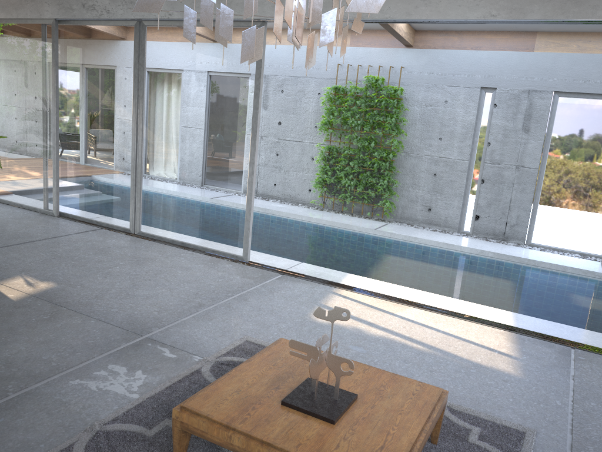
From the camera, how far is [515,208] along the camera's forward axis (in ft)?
28.3

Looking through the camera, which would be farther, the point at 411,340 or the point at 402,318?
the point at 402,318

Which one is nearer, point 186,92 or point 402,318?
point 402,318

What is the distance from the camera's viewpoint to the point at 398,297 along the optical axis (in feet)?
18.1

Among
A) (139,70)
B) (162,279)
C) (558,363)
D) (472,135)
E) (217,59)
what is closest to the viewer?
(558,363)

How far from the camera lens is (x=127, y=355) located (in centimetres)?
372

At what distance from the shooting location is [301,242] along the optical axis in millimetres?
7742

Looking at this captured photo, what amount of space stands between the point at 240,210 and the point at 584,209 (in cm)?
556

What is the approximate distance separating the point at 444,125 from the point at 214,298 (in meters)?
5.70

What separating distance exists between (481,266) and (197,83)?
178 inches

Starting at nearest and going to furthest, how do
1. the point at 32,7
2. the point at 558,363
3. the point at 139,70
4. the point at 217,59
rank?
the point at 558,363 < the point at 217,59 < the point at 139,70 < the point at 32,7

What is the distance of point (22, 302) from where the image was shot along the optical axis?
4458mm

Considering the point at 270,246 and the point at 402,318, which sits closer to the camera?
the point at 402,318

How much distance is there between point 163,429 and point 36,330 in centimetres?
168

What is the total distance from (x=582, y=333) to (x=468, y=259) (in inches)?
108

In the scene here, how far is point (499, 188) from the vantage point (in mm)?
8690

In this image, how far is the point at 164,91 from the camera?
6472 millimetres

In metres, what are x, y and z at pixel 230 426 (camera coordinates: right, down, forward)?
(-0.33, 0.93, 2.41)

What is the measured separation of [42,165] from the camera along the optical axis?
762 cm

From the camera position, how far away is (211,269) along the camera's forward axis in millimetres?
5855

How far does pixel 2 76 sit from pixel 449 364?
7.48 metres

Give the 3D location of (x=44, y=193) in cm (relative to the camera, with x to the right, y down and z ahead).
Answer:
(-379, -48, 769)

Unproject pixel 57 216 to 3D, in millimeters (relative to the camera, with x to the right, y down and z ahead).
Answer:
(-3559, -133, 7614)
